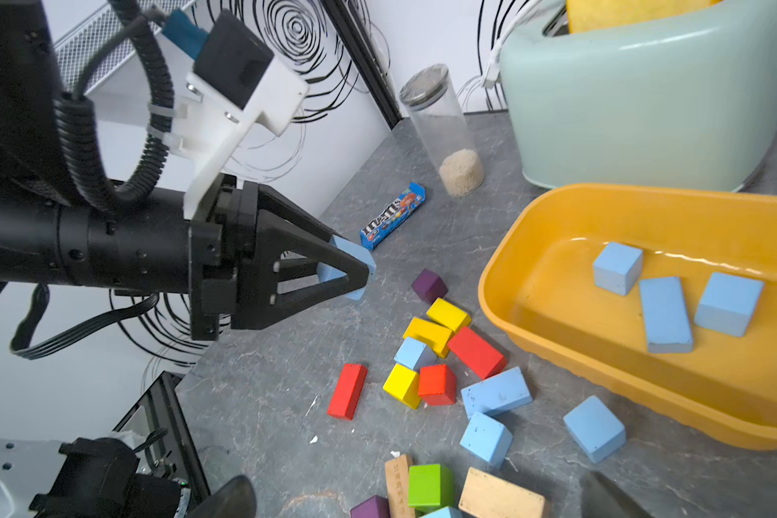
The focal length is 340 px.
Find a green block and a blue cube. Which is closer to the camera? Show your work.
Green block: pixel (431, 477), depth ≈ 28.0 cm
Blue cube: pixel (731, 294), depth ≈ 24.6 cm
Compare the depths: 24.6 < 28.0
Closer to the camera: blue cube
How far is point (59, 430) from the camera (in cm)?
58.9
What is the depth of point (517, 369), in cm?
31.1
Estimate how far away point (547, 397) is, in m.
0.30
